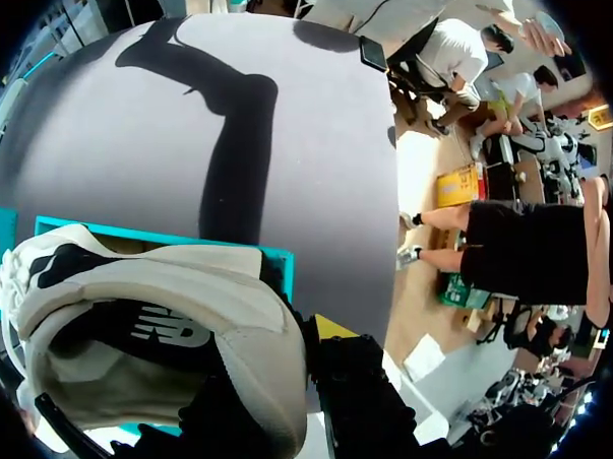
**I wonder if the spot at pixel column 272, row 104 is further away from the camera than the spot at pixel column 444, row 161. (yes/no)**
No

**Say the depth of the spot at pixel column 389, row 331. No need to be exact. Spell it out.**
One hundred twenty-three centimetres

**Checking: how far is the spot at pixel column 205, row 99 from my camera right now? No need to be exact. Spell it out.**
Thirty-two centimetres

